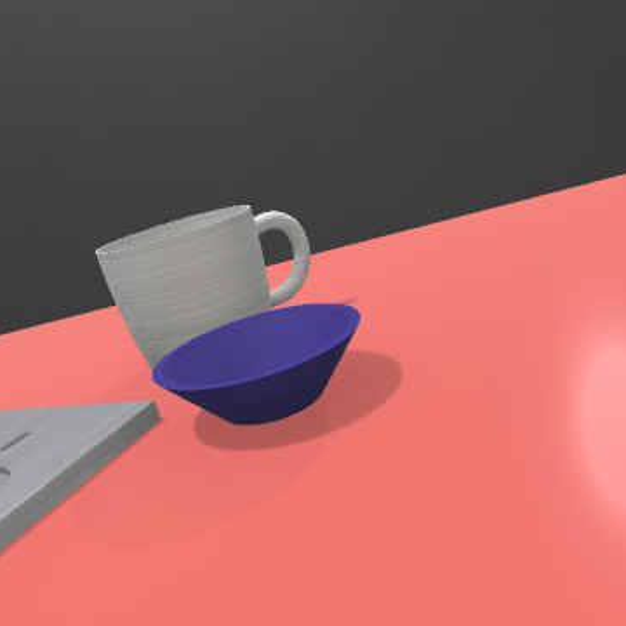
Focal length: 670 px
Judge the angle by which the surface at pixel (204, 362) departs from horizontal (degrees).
50
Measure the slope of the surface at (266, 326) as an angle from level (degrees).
50
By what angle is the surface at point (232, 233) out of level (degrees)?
89
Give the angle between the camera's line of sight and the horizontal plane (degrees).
15
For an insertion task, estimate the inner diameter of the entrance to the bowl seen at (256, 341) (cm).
8.2
